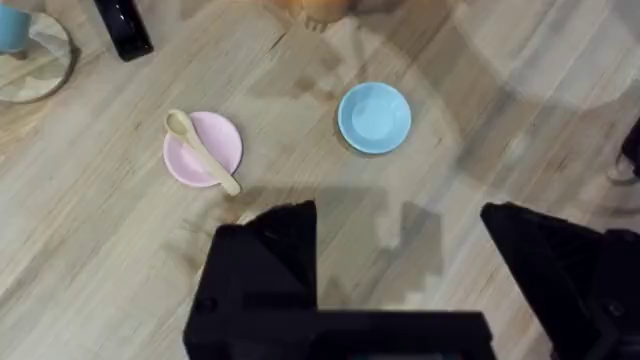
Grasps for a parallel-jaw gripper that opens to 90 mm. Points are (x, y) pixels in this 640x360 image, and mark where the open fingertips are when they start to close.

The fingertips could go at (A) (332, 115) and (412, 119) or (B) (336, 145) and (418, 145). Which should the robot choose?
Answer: A

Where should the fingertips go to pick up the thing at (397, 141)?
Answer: [[339, 96], [406, 143]]

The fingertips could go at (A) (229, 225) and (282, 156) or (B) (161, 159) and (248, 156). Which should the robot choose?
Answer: B

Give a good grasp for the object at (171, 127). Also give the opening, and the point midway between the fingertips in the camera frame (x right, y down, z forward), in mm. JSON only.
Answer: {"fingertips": [[177, 185], [235, 120]], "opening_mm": 90, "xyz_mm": [-115, -33, 382]}

